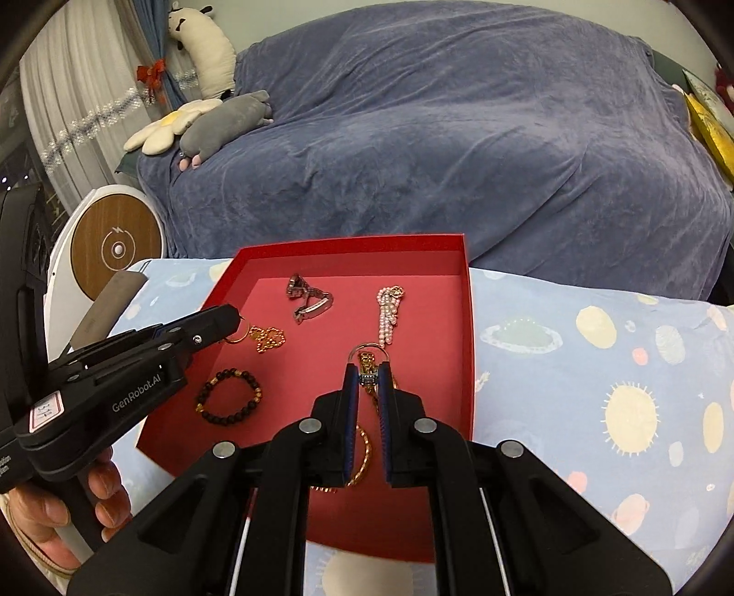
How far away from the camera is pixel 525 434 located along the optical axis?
0.158 metres

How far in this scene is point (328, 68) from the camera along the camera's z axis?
2.838 ft

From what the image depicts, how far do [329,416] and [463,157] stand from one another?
625mm

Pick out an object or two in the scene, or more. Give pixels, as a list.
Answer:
- silver ring (368, 350)

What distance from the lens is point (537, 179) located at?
19.99 inches

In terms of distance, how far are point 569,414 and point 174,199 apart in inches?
50.39

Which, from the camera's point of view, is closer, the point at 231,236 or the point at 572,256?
the point at 572,256

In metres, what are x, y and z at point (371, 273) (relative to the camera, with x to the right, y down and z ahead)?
(0.005, -0.025, 0.285)

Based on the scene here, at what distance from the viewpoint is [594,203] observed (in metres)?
0.472

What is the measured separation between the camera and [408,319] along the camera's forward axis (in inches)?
9.61

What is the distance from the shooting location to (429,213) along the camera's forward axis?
64.3 cm

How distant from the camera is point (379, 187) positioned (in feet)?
2.143

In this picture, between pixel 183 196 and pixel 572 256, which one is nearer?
pixel 572 256

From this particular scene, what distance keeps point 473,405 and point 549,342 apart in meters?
0.115

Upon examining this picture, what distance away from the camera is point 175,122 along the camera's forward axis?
838 millimetres

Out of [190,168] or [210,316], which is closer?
[210,316]

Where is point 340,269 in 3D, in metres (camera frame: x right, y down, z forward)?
(-0.028, -0.029, 0.290)

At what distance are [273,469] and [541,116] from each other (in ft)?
3.003
